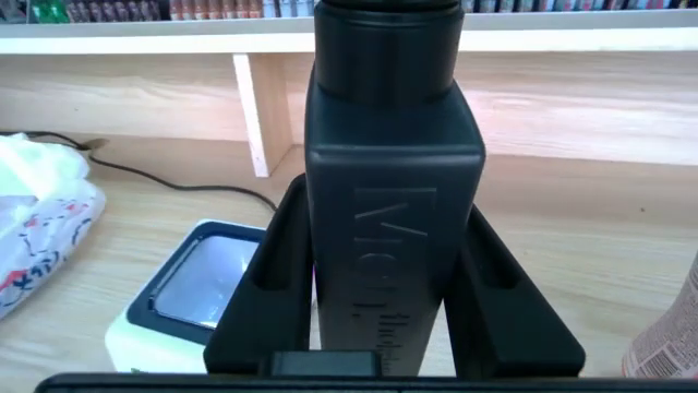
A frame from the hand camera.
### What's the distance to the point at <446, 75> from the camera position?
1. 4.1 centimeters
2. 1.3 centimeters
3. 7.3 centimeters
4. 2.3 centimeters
3. 7.3 centimeters

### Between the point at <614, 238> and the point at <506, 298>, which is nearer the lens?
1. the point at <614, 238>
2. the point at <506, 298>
2. the point at <506, 298>

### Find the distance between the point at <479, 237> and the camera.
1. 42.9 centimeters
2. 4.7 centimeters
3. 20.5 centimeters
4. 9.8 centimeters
4. 9.8 centimeters

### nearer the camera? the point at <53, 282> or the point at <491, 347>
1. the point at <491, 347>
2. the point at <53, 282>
1. the point at <491, 347>

